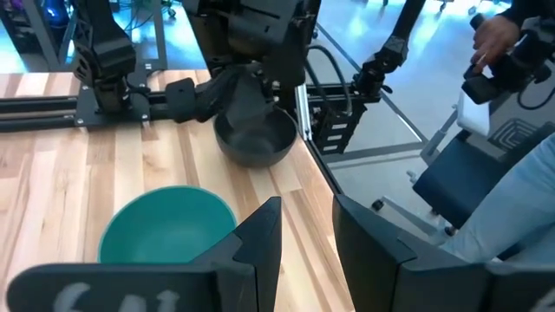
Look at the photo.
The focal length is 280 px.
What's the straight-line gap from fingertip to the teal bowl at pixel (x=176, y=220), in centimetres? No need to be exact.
33

